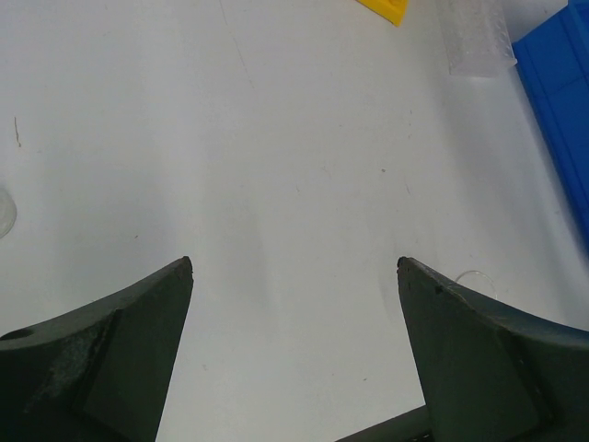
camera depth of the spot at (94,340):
0.080 m
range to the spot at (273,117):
0.358 m
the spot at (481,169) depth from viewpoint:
0.440 m
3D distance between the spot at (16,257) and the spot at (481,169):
0.480 m
